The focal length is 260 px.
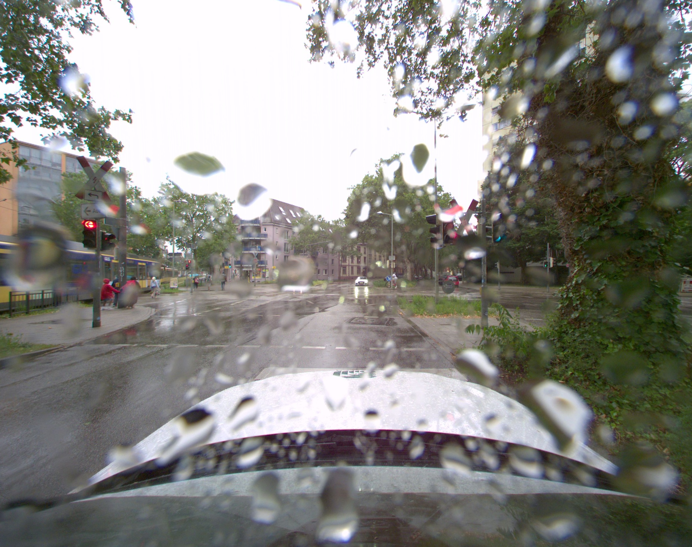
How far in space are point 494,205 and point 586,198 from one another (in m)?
29.3

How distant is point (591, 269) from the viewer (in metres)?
35.8

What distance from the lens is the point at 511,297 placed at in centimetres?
659

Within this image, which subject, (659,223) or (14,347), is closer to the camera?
(14,347)

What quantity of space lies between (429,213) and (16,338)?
10.2 meters

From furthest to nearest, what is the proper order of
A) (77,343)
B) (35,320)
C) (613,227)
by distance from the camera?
(613,227) → (35,320) → (77,343)

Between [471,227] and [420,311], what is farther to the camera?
[420,311]

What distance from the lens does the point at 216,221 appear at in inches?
1470

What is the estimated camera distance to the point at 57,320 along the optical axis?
907cm

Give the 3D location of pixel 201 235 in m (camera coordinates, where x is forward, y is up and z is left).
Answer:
(38.60, 5.33, 22.18)

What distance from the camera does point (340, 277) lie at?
242 ft

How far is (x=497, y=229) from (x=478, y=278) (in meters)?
41.4

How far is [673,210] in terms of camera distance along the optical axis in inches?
893

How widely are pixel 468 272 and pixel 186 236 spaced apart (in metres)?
44.2

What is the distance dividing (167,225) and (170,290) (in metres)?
14.3

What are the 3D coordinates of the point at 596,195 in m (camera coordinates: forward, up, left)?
(24.17, 7.01, -22.95)

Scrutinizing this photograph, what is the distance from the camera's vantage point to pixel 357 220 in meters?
33.7

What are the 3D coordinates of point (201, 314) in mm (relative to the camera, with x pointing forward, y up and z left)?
(9929, -1622, 5710)

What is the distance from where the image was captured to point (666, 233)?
915 inches

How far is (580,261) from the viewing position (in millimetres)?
32254

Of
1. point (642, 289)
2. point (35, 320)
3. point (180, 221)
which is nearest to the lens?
point (35, 320)

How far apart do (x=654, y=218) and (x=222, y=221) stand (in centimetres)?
4822

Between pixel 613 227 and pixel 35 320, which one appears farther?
pixel 613 227
